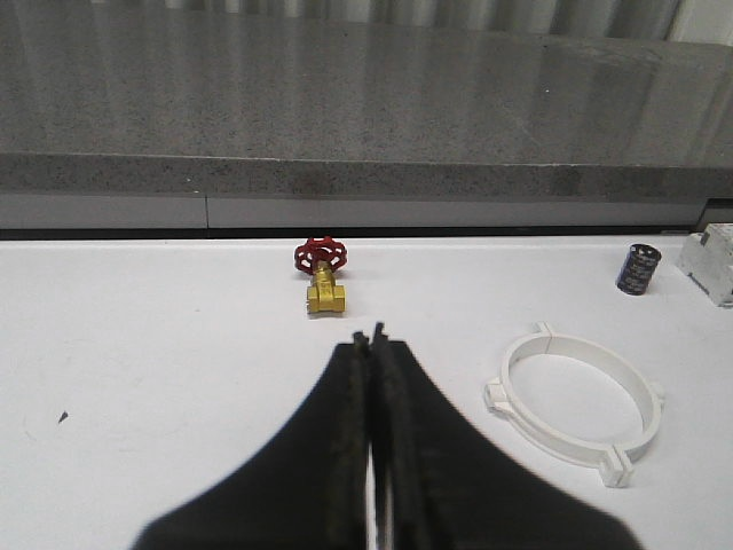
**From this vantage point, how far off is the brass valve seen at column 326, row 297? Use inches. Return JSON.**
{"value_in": 20.1}

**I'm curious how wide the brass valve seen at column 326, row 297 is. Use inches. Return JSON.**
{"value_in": 1.3}

